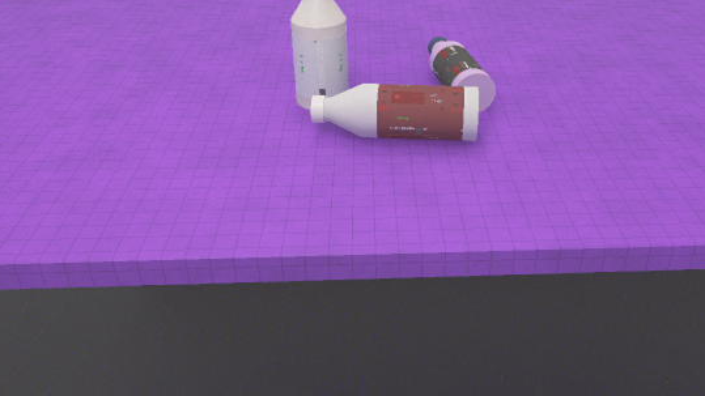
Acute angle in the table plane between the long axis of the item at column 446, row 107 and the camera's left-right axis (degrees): 7
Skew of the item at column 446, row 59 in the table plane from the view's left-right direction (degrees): 80
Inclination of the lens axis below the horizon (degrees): 33
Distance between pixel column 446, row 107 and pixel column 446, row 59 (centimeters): 14
